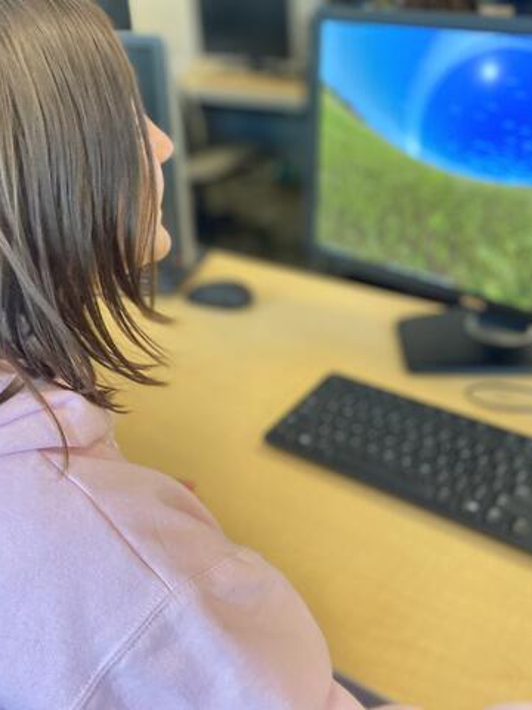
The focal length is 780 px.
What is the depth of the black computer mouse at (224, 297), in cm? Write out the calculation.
Endpoints: (186, 294), (253, 294)
Real size ≈ 9.7 cm
Apparent size = 253 - 186 = 67 px
Distance from the camera = focal length * real size / apparent size = 780 * 9.7 / 67 = 112.9 cm
